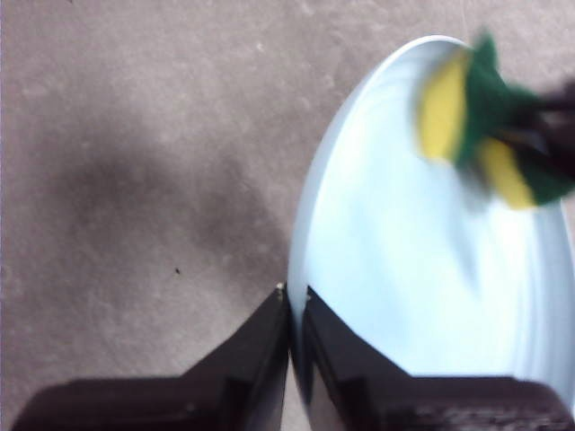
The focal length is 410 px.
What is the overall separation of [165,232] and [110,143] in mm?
81

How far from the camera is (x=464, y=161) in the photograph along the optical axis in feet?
0.651

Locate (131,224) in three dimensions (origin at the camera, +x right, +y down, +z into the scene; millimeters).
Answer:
(-116, 6, 293)

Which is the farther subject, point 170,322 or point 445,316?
point 170,322

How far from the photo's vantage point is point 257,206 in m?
0.324

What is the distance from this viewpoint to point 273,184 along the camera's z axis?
33.7 cm

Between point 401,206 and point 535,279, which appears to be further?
point 535,279

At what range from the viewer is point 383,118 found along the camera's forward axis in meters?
0.171

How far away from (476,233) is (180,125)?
9.35 inches

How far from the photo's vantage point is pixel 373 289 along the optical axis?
16.3cm

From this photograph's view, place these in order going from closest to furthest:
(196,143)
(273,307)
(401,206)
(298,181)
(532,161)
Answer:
(273,307)
(401,206)
(532,161)
(196,143)
(298,181)

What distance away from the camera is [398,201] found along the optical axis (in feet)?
0.578

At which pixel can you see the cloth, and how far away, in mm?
(476, 135), 200 mm

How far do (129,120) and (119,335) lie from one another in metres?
0.161

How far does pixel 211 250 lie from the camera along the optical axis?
11.93 inches

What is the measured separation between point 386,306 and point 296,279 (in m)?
0.061

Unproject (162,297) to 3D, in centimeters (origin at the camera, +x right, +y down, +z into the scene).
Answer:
(-9.1, 5.6, 28.2)

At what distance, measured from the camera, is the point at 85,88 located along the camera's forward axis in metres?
0.317
